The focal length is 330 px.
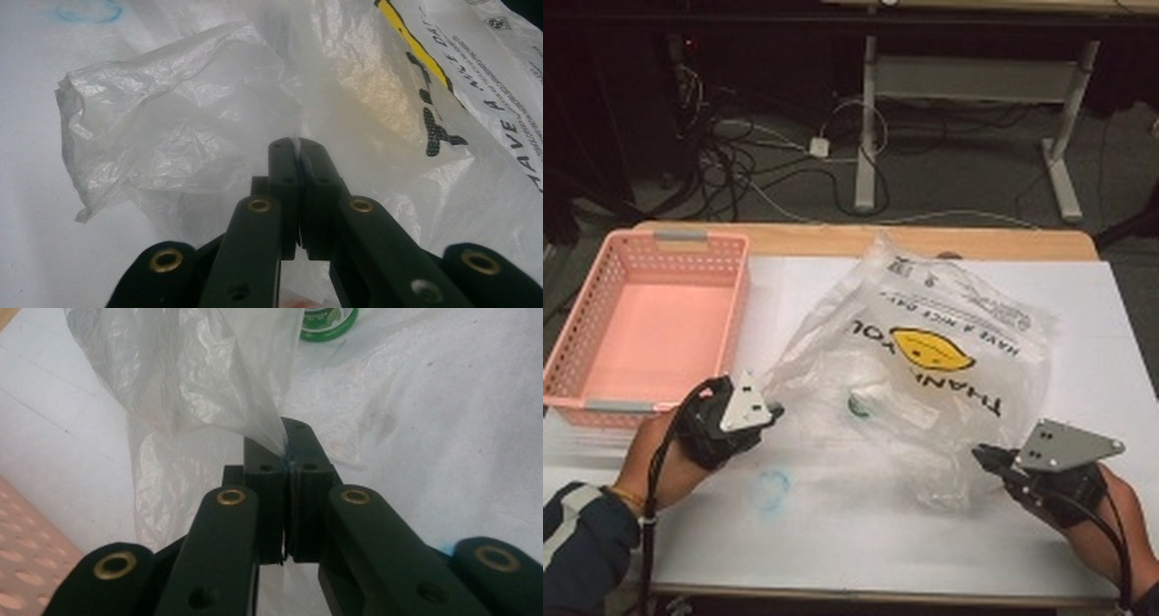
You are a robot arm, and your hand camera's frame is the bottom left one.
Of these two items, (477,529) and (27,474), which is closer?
(477,529)

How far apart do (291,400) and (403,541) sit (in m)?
0.121

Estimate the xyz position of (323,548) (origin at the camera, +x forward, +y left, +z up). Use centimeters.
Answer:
(8.8, -1.4, -2.3)

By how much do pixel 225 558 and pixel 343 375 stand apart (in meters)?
0.137

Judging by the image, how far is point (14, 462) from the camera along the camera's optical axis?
0.690ft

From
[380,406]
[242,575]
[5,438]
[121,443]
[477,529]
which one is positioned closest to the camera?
[242,575]

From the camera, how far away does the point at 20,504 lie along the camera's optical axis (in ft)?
0.575

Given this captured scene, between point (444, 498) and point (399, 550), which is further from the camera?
point (444, 498)

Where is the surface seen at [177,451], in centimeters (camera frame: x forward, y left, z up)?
(17.0, 4.9, 0.6)

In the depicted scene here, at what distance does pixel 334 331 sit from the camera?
0.181 meters

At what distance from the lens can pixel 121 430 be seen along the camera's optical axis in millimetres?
197

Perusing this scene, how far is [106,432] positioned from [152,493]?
6.0 centimetres

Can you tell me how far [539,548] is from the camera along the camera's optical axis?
122mm

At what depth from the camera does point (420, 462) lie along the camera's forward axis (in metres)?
0.145

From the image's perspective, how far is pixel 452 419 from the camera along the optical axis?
0.490 feet

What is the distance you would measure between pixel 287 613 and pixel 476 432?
0.359ft

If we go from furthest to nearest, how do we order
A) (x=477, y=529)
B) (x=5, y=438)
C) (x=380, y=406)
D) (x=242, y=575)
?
1. (x=5, y=438)
2. (x=380, y=406)
3. (x=477, y=529)
4. (x=242, y=575)

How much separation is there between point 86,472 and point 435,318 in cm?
20.9

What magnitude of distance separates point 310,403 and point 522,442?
0.298ft

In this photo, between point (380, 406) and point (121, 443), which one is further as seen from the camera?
point (121, 443)

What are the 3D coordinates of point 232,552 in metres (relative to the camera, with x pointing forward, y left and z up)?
(0.061, 0.007, -0.017)

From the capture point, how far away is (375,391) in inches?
6.47

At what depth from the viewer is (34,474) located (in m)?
0.201
